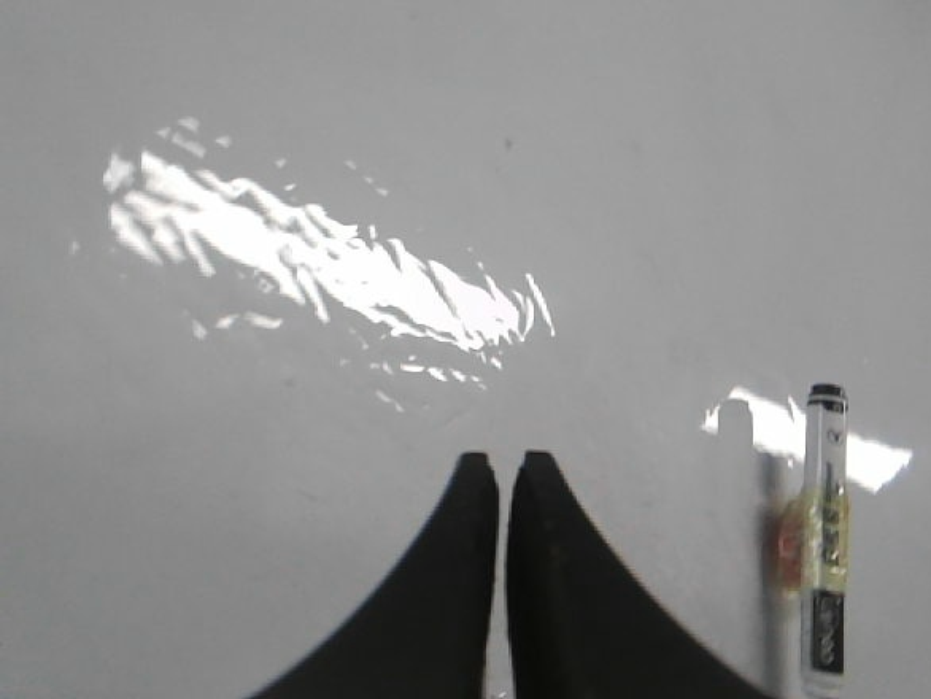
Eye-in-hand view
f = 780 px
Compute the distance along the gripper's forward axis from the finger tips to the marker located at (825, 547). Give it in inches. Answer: I'd say 6 in.
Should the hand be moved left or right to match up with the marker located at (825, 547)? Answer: Right.
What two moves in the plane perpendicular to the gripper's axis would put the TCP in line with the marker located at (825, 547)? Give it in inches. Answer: It's 5 in to the right and 5 in down.
